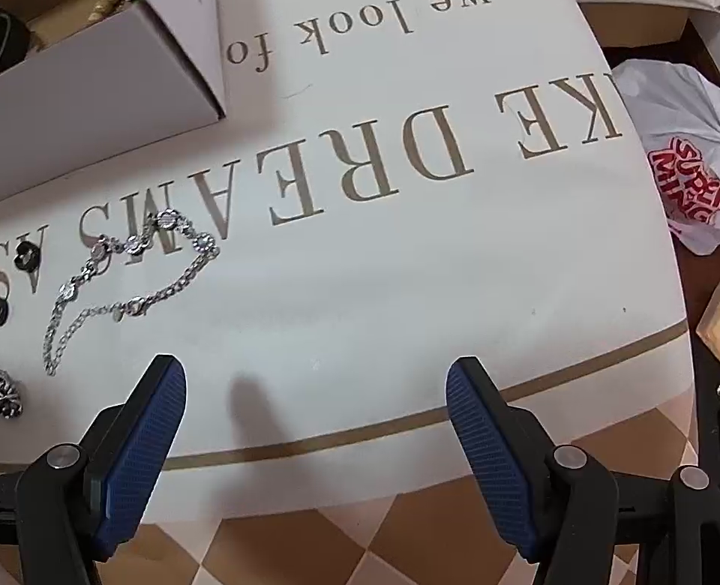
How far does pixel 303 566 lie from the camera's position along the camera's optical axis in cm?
13.9

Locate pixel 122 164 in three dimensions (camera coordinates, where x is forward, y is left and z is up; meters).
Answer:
(0.162, 0.094, 0.050)

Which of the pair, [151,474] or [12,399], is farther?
[12,399]

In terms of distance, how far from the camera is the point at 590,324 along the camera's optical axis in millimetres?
143

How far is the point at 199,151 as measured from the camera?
160 mm

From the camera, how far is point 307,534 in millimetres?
140

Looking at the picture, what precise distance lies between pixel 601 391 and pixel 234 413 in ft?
0.41

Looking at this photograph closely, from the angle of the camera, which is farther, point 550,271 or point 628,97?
point 628,97

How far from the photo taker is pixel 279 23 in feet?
0.54

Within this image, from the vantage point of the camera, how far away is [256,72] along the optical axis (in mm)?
163

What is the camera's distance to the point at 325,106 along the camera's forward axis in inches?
6.23

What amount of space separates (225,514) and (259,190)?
4.52 inches

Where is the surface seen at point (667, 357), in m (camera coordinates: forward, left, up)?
(0.139, -0.111, -0.026)

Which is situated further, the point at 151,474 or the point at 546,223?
the point at 546,223

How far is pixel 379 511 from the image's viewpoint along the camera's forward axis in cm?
14.0

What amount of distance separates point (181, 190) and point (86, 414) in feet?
0.31

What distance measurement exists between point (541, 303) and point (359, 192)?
7.1cm

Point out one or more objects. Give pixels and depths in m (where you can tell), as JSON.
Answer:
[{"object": "thin bracelet", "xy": [124, 289]}, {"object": "cardboard box", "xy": [34, 124], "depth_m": 0.124}]
